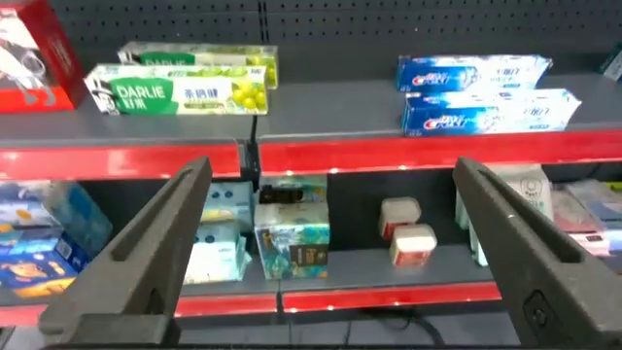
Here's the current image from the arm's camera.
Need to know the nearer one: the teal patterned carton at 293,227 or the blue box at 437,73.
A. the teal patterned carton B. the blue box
B
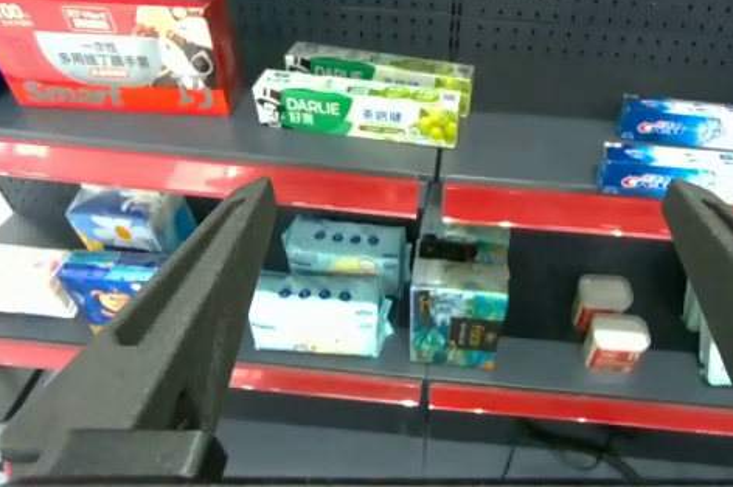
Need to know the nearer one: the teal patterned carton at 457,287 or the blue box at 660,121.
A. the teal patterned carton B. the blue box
B
